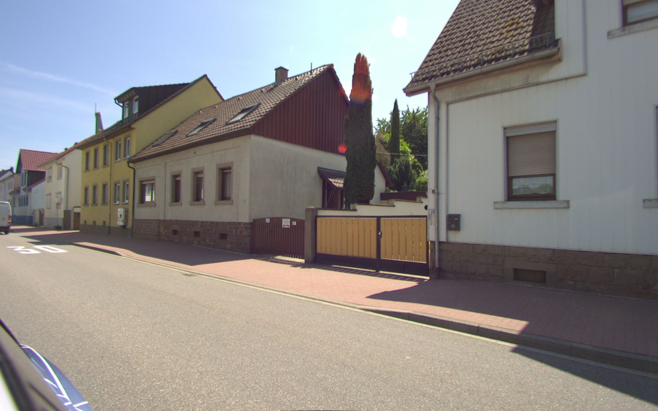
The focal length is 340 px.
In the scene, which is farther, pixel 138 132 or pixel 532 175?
pixel 138 132

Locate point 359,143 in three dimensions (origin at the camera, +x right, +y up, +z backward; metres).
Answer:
(1.36, 2.27, -13.15)

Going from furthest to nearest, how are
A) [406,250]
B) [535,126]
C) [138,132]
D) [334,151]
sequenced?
[138,132], [334,151], [406,250], [535,126]

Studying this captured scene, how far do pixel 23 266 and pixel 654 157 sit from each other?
594 inches

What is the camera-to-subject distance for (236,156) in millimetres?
13767

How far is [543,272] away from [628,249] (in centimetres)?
142

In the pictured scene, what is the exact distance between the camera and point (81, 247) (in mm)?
16357

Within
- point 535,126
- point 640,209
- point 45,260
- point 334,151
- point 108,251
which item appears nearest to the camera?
point 640,209

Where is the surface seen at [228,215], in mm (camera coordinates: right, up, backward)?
(-3893, -452, -13955)

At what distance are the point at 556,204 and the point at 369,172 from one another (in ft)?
23.4

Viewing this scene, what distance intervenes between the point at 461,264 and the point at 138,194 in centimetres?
1891

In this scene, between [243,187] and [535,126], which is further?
[243,187]

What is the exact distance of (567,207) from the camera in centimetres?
654

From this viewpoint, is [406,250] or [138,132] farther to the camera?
[138,132]

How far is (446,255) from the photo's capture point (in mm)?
8012

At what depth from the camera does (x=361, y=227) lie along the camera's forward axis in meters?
9.78

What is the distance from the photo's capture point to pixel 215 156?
48.3 feet

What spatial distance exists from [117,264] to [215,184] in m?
5.07

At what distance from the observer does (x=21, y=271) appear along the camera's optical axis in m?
9.03

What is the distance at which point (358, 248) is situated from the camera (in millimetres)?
9786

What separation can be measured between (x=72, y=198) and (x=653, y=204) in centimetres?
3987

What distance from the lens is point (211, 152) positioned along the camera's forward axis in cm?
1486

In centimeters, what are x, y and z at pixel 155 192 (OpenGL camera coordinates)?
(-1061, 71, -2158)
